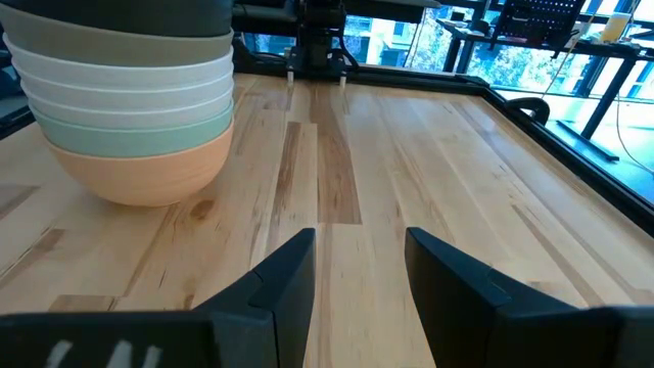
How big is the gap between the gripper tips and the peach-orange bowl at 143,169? It's 206 millimeters.
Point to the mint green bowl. 138,133
